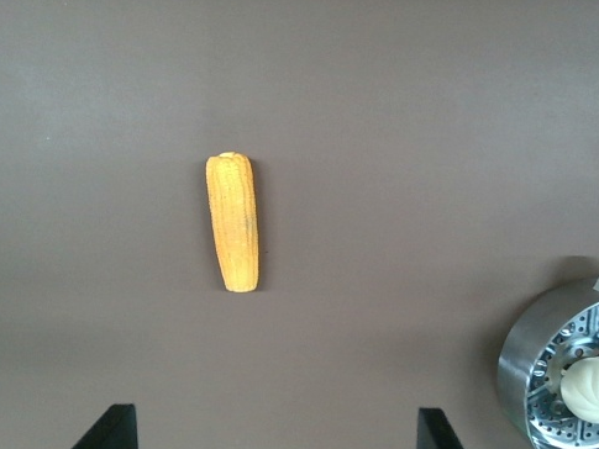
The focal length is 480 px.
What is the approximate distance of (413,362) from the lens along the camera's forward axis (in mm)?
583

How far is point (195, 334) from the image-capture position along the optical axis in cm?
57.8

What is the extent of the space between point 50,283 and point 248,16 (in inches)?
15.17

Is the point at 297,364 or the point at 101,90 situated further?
the point at 297,364

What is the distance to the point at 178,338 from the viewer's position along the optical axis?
57.9cm

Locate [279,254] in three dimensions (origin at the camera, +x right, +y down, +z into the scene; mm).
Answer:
(-23, 36, 567)

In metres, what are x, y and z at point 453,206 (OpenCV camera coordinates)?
(0.183, -0.021, 0.561)

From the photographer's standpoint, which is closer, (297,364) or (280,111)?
(280,111)

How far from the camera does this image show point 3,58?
1.776 ft

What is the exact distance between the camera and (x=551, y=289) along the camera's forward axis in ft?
1.877

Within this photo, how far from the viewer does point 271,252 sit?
56.7 cm

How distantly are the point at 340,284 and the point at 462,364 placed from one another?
18.6 centimetres

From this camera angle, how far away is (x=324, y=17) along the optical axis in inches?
21.12

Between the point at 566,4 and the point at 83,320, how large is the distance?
669 mm

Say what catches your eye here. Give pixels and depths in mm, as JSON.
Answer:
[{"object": "bowl", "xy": [532, 354], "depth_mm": 506}, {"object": "corn", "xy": [235, 222], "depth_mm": 518}]

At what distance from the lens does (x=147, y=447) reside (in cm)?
59.5

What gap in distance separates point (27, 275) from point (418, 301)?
467 mm
